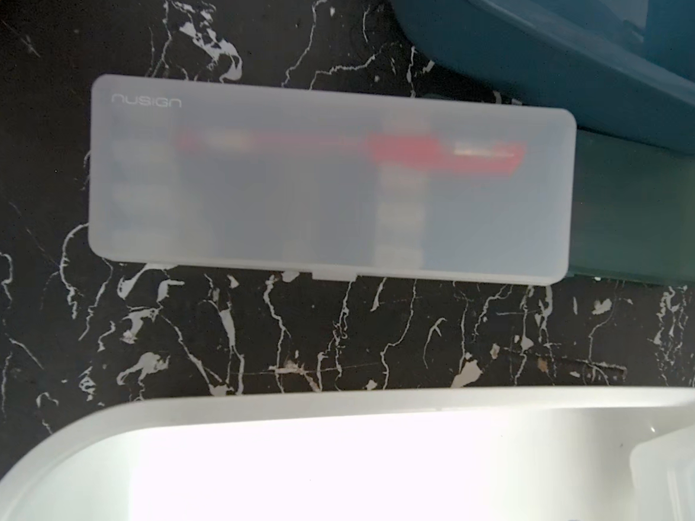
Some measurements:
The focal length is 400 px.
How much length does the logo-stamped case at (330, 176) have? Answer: 192 mm.
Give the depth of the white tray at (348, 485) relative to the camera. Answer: 202 mm.
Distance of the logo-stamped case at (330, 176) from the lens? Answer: 163 mm.
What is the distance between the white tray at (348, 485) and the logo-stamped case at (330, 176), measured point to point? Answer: 139 mm.
